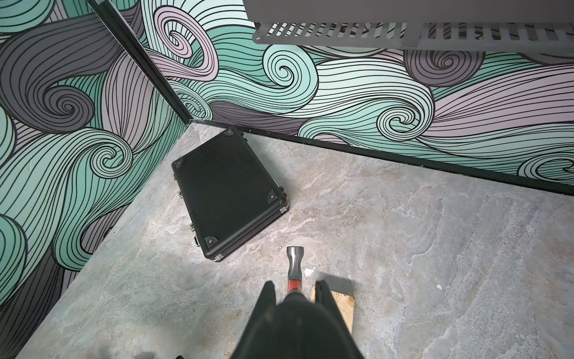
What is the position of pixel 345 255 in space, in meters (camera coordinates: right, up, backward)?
(0.115, -0.157, -0.435)

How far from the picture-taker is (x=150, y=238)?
530mm

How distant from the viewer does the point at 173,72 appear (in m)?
0.63

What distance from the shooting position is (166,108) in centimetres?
71.0

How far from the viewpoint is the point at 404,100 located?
44.4 centimetres

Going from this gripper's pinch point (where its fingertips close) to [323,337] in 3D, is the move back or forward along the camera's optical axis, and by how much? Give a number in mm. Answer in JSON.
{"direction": "back", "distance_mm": 31}

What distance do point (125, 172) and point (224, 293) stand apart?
19.61 inches

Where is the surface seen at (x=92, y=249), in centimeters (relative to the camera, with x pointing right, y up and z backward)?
(-59.1, -19.9, -59.6)

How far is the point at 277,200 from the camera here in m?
0.46

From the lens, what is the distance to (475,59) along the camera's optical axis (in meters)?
0.34

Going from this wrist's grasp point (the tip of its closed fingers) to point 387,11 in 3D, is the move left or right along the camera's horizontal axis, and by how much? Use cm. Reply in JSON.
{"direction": "right", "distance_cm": 9.3}

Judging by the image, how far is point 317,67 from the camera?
454mm

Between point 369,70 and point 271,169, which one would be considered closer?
point 369,70

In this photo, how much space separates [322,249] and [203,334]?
11.35 inches

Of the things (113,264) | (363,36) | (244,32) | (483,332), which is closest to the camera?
(363,36)

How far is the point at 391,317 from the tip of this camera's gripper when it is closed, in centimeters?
38.1

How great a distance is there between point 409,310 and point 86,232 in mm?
836

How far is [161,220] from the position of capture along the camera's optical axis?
21.75 inches

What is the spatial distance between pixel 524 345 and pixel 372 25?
52.0 centimetres

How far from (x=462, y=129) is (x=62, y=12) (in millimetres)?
929

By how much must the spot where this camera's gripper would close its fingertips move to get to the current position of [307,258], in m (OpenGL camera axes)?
(0.033, -0.115, -0.347)

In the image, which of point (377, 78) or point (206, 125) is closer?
point (377, 78)

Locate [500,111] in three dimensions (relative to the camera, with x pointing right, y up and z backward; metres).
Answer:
(0.407, 0.120, -0.392)

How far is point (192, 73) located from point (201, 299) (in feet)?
1.88

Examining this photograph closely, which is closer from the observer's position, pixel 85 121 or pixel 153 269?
pixel 153 269

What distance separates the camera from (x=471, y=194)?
18.21 inches

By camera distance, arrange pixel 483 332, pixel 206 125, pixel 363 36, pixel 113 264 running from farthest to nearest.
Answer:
pixel 206 125 → pixel 113 264 → pixel 483 332 → pixel 363 36
